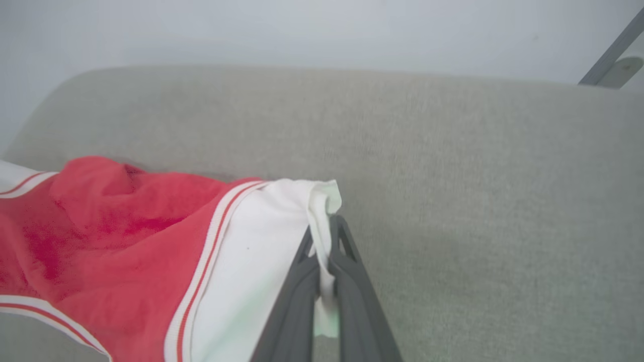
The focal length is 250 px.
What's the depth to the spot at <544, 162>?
roughly 228 mm

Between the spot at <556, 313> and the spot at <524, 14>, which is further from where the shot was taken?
the spot at <524, 14>

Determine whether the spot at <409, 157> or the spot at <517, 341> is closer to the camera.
the spot at <517, 341>

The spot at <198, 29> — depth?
roughly 483 mm

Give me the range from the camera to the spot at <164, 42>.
roughly 529 mm

